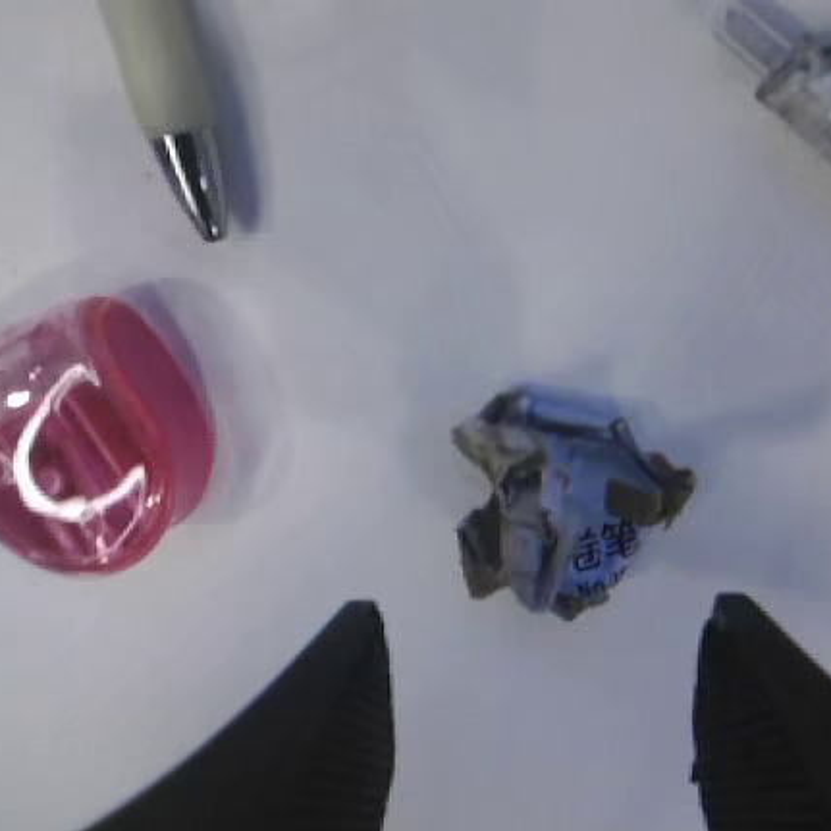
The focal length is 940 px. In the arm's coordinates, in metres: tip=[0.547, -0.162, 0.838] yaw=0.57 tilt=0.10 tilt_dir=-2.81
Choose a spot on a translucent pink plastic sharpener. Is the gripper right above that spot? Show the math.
Translucent pink plastic sharpener: pixel (70, 454)
Where the gripper would land: (546, 548)
Error right in the image ≈ -0.076 m
Error up in the image ≈ 0.008 m
Image right, in the arm's axes = (cos(yaw), sin(yaw)) = (cos(0.57), sin(0.57)) = (0.842, 0.540)
Image up, in the arm's axes = (-sin(yaw), cos(yaw)) = (-0.540, 0.842)
Move = error right × image right + error up × image up = -0.076 × (0.842, 0.540) + 0.008 × (-0.540, 0.842) = (-0.068, -0.034) m
Goal = tip + move = (0.547, -0.162) + (-0.068, -0.034) = (0.479, -0.196) m
Distance to move = √((-0.068)² + (-0.034)²) = 0.076 m
Lined up (within 0.02 m)? 0.076 ≥ 0.02, so no
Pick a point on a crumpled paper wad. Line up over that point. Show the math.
Crumpled paper wad: pixel (565, 502)
Where the gripper would land: (546, 548)
Error right in the image ≈ 0.004 m
Error up in the image ≈ 0.004 m
Image right, in the arm's axes = (cos(yaw), sin(yaw)) = (cos(0.57), sin(0.57)) = (0.842, 0.540)
Image up, in the arm's axes = (-sin(yaw), cos(yaw)) = (-0.540, 0.842)
Move = error right × image right + error up × image up = 0.004 × (0.842, 0.540) + 0.004 × (-0.540, 0.842) = (0.001, 0.006) m
Goal = tip + move = (0.547, -0.162) + (0.001, 0.006) = (0.548, -0.156) m
Distance to move = √(0.001² + 0.006²) = 0.006 m
Already lined up (within 0.02 m)? 0.006 < 0.02, so yes
